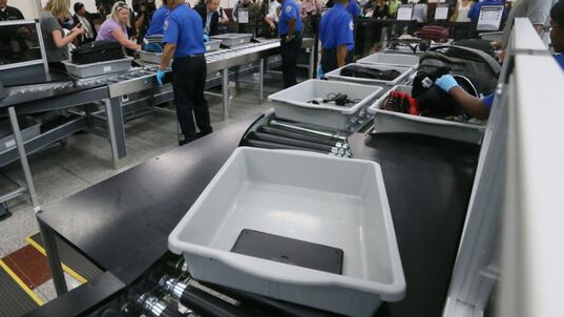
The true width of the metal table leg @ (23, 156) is 0.06 metres.
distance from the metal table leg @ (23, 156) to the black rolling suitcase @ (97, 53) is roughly 1.09 metres
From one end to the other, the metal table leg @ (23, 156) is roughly 0.77 metres.
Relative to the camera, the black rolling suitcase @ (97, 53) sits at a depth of 3.66 metres.
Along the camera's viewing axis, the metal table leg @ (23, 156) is 3.14 metres out.
